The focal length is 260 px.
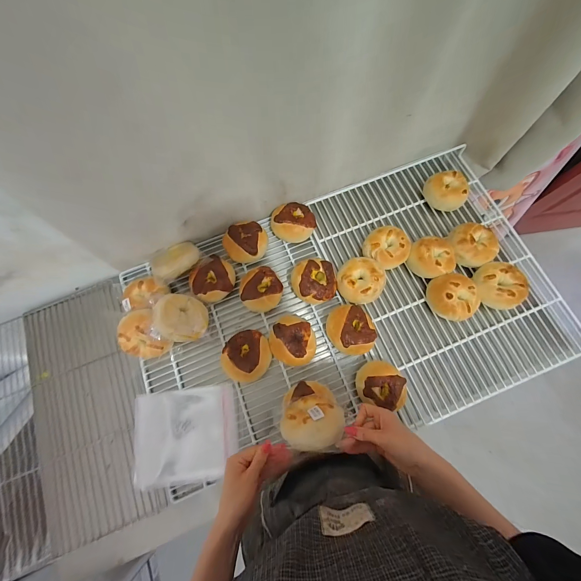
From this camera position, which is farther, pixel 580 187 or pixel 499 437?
pixel 499 437

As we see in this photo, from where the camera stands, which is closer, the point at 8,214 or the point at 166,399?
the point at 8,214

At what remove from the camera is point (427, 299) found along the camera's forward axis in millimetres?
611

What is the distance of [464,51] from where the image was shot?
0.491m

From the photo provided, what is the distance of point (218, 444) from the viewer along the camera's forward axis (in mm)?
539

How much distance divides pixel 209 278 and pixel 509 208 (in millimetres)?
1189

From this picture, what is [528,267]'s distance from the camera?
630mm

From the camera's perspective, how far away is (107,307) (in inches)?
24.79

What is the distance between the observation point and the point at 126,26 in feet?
0.996

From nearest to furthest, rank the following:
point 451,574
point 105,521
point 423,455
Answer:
point 451,574 → point 423,455 → point 105,521

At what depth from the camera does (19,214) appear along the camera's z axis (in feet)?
1.288

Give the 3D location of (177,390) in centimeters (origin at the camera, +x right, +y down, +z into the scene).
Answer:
(-24.6, 21.8, 56.3)

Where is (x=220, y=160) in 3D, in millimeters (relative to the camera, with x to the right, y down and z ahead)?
(-128, -238, 470)

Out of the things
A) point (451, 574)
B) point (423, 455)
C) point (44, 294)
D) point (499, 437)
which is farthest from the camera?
point (499, 437)

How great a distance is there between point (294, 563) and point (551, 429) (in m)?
1.564

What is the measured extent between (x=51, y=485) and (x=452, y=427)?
147.6 centimetres

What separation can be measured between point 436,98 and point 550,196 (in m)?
0.973

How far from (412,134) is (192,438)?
86.3 cm

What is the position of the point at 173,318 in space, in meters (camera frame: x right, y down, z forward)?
(-0.239, 0.057, 0.528)

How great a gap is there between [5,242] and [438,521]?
29.20 inches

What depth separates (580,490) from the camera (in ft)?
3.555

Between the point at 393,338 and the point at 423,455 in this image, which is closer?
the point at 423,455

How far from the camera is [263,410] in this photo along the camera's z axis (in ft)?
1.899
